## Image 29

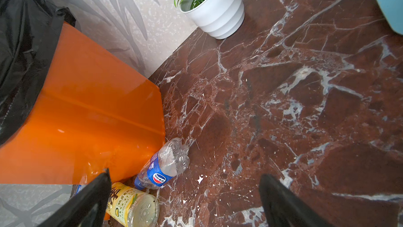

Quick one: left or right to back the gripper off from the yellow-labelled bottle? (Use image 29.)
right

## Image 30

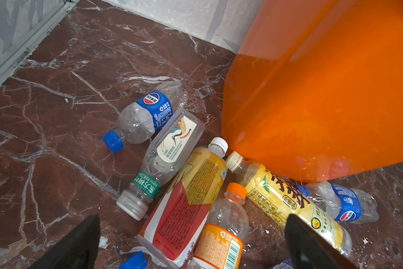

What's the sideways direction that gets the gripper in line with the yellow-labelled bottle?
right

